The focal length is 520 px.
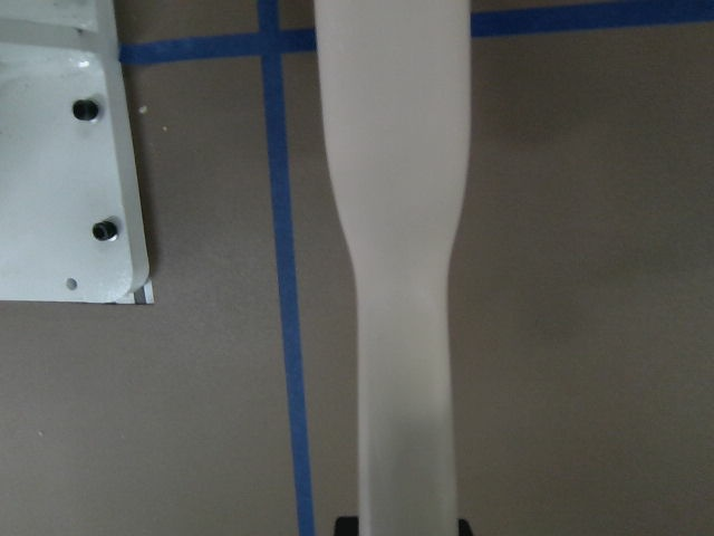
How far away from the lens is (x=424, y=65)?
0.120 metres

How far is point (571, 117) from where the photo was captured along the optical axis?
0.226 m

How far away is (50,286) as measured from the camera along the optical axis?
0.905 ft

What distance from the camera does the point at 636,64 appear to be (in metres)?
0.216

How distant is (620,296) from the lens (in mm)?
244

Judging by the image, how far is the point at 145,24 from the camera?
0.786ft

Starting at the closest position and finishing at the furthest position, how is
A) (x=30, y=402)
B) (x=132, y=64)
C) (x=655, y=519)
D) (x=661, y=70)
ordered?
(x=661, y=70) < (x=132, y=64) < (x=655, y=519) < (x=30, y=402)

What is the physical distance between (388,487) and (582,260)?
0.166 meters

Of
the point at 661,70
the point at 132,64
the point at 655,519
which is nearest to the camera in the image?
the point at 661,70

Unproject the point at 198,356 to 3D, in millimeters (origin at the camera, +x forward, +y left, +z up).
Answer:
(287, 89, -50)

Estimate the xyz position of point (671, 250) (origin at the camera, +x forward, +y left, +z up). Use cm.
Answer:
(23.4, -14.2, 0.7)

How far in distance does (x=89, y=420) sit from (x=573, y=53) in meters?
0.326

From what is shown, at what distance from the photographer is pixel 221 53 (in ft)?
0.781

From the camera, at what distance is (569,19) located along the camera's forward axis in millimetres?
214

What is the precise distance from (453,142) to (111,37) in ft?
0.645

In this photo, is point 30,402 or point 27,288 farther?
point 30,402

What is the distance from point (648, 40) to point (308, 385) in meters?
0.227

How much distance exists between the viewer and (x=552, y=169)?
23.4 centimetres

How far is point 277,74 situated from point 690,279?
0.694 feet

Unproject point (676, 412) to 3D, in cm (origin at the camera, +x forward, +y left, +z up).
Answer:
(25.4, -15.7, -7.2)

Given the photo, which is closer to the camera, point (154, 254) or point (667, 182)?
point (667, 182)

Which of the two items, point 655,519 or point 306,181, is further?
point 655,519
